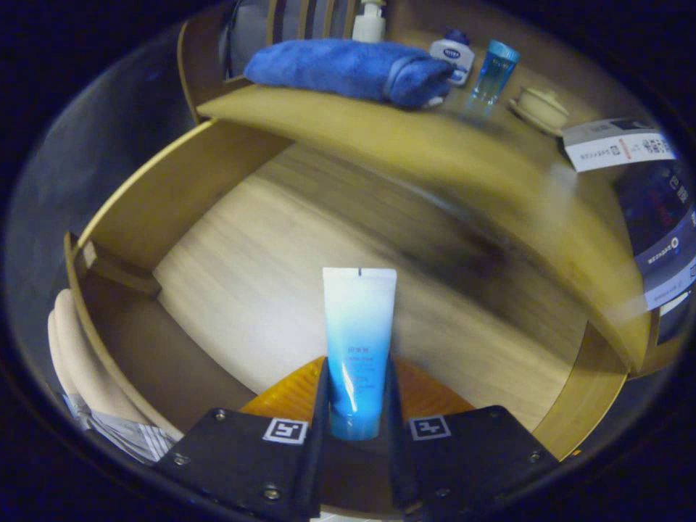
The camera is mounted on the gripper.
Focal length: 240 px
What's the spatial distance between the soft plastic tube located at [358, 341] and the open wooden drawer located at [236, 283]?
13.0 centimetres
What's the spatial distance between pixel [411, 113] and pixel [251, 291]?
20.4 centimetres
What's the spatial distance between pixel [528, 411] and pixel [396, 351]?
18.4 centimetres
